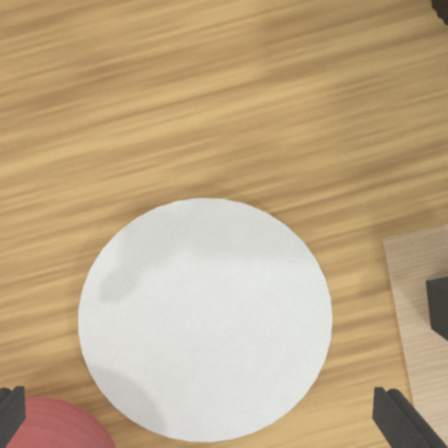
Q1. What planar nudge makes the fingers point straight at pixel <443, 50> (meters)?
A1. 0.095 m to the right; 0.108 m up

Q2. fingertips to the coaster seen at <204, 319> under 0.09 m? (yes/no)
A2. yes

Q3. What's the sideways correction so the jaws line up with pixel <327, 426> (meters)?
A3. 0.055 m to the right

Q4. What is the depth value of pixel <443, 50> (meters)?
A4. around 0.172 m

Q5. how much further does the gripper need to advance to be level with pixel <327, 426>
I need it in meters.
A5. around 0.065 m

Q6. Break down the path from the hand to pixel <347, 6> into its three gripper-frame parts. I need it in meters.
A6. 0.056 m to the right; 0.124 m up; 0.064 m forward

